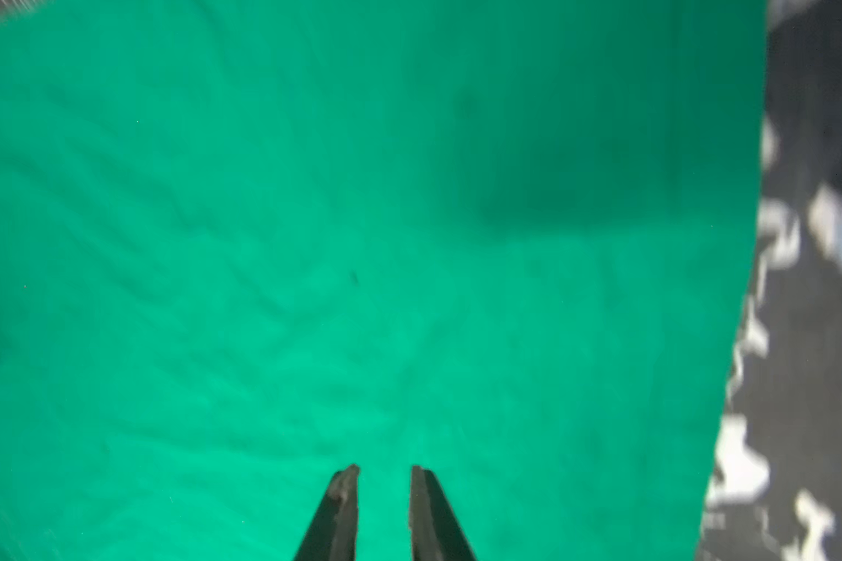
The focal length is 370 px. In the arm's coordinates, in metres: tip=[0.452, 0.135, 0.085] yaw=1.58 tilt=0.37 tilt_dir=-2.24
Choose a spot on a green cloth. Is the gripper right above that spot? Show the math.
Green cloth: pixel (302, 210)
Going straight down, the gripper lands at: (433, 368)
Gap right in the picture ≈ -0.058 m
Gap up in the picture ≈ 0.062 m
Picture right, in the arm's axes = (cos(yaw), sin(yaw)) = (cos(1.58), sin(1.58)) = (-0.009, 1.000)
Picture up, in the arm's axes = (-sin(yaw), cos(yaw)) = (-1.000, -0.009)
Move = gap right * picture right + gap up * picture up = -0.058 * (-0.009, 1.000) + 0.062 * (-1.000, -0.009) = (-0.061, -0.059) m
Goal = tip + move = (0.452, 0.135) + (-0.061, -0.059) = (0.391, 0.076) m
Distance to move = sqrt((-0.061)^2 + (-0.059)^2) = 0.085 m
Lined up (within 0.02 m)? 0.085 >= 0.02, so no
